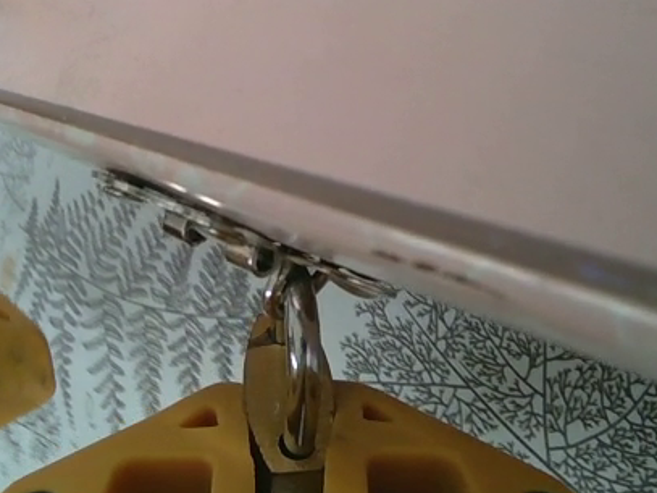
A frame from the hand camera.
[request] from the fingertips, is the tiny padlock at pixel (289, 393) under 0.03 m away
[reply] Yes
